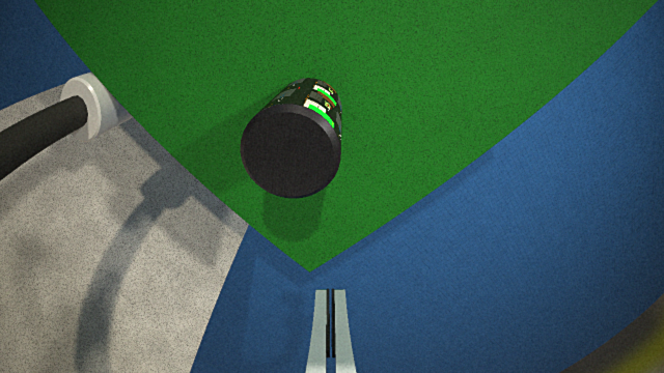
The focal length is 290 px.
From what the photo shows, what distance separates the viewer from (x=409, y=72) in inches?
10.33

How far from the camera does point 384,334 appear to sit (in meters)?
1.725

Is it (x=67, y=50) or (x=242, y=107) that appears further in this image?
(x=67, y=50)

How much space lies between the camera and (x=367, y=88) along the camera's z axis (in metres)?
0.273

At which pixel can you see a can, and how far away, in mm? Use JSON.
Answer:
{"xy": [295, 140], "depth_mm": 174}

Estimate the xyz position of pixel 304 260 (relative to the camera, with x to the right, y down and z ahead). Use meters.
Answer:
(-0.038, 0.102, 0.387)

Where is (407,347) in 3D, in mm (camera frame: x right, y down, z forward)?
(542, 1162, 1821)

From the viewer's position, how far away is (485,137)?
29.0cm

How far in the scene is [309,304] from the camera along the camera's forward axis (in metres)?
1.580

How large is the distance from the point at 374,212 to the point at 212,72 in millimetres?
243

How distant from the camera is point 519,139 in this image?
1045 millimetres

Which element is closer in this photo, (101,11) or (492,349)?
(101,11)

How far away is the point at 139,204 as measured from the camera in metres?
0.599

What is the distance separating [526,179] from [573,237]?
2.188 feet

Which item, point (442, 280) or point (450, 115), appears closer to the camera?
point (450, 115)

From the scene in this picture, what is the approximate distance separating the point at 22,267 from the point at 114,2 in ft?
1.523

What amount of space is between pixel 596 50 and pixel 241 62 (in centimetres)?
41.8

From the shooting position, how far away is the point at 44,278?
315mm
